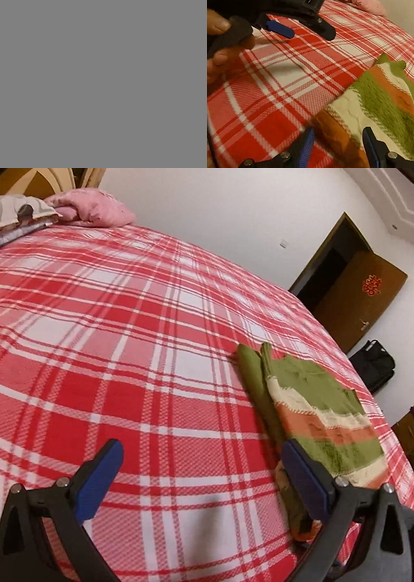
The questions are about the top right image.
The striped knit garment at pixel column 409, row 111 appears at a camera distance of fourteen centimetres.
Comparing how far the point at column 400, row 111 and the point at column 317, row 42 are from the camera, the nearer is the point at column 400, row 111.
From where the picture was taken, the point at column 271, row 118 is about thirteen centimetres away.
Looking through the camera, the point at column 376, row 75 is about eighteen centimetres away.
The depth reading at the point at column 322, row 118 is twelve centimetres.
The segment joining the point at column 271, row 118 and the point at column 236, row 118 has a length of four centimetres.
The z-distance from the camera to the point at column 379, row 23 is sixty-two centimetres.
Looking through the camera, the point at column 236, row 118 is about twelve centimetres away.
